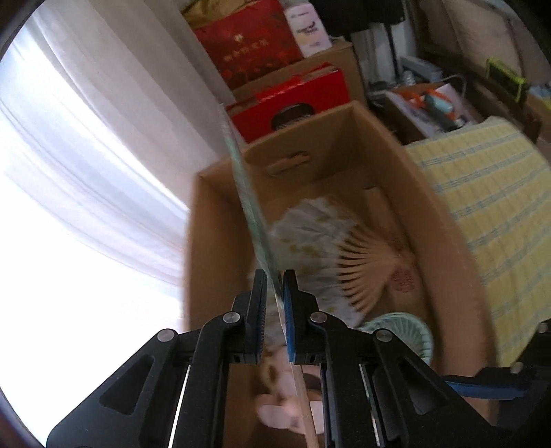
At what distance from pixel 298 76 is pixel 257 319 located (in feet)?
1.80

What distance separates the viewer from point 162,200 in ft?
0.80

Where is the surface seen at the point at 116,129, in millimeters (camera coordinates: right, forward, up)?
(-177, 174, 105)

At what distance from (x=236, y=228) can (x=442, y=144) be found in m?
0.37

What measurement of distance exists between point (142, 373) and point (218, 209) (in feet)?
0.86

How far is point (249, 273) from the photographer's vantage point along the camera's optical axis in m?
0.29

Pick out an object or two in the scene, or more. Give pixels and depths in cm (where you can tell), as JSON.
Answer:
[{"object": "bright white curtain", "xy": [86, 172]}, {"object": "box stand red gift bags", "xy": [293, 99], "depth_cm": 44.6}]

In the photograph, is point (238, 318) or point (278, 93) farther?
point (278, 93)

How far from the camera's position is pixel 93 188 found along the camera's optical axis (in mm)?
158

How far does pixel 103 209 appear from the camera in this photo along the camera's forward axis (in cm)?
17.7

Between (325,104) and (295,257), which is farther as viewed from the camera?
(325,104)

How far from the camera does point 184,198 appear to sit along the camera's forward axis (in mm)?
286

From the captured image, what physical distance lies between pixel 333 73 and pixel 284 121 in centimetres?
17.4

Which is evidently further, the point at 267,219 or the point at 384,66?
the point at 384,66

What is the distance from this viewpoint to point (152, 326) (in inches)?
9.86

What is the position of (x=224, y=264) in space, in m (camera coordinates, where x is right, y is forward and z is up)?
(-0.063, 0.263, -0.053)

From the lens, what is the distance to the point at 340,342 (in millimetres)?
61

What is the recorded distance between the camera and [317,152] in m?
0.28
